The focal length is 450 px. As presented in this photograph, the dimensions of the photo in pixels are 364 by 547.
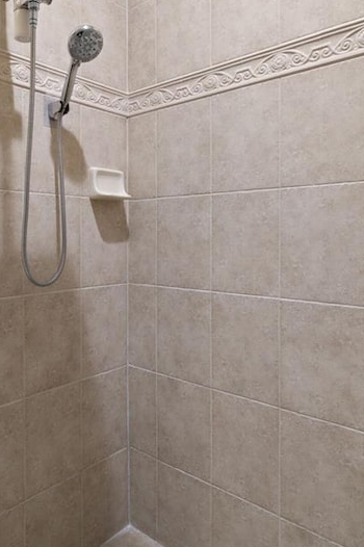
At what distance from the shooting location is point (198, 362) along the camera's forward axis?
150cm

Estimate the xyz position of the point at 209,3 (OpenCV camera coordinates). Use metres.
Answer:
(0.09, -0.86, 1.37)

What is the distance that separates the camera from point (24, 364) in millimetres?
1324

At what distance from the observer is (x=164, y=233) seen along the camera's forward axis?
1.54 meters

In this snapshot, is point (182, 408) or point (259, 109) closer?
point (259, 109)

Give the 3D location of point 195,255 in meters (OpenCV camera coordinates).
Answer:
(0.04, -0.06, 1.47)

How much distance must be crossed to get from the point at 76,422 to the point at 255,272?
78 cm

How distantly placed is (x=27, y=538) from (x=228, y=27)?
1676 mm

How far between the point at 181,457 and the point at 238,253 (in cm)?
73

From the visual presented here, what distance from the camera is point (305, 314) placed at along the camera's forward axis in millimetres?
1268

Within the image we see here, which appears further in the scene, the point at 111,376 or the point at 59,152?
the point at 111,376

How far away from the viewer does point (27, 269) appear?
4.06ft

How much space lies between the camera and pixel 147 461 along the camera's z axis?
1684 mm

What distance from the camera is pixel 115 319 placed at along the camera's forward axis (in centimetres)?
163

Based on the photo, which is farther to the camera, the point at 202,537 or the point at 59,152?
the point at 202,537

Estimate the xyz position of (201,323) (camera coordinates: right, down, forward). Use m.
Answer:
(0.06, 0.16, 1.48)

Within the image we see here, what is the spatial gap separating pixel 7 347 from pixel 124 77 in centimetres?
104

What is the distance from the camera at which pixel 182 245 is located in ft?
4.92

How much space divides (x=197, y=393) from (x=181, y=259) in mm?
441

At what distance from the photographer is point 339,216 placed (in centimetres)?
119

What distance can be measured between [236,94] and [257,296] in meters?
0.61
